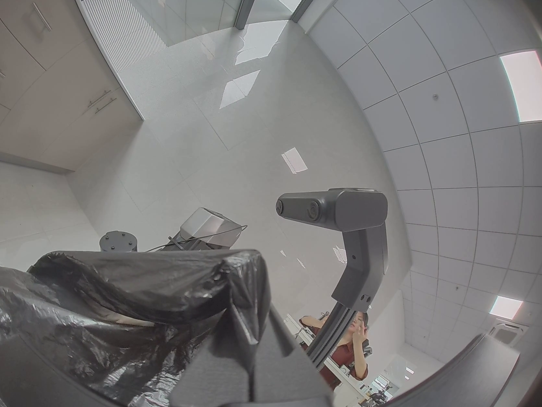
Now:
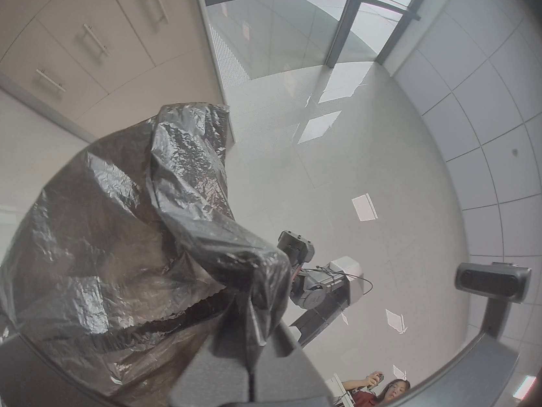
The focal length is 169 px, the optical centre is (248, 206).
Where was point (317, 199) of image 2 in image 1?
[234, 160]
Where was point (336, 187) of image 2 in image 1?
[252, 145]
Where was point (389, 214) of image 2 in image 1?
[309, 163]
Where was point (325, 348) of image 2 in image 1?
[277, 294]
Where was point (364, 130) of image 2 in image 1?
[276, 87]
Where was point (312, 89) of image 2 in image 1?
[221, 52]
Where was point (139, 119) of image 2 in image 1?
[43, 122]
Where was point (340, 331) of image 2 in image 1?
[285, 276]
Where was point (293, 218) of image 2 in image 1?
[214, 183]
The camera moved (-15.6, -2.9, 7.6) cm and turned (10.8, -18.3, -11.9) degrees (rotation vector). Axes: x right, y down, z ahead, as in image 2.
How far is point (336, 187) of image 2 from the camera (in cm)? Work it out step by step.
Same point in image 1: (252, 145)
Lens distortion: too large to triangulate
Depth ~ 118.1 cm
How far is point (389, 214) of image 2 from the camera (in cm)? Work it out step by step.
Same point in image 1: (309, 163)
Lens distortion: too large to triangulate
Depth ~ 113.1 cm
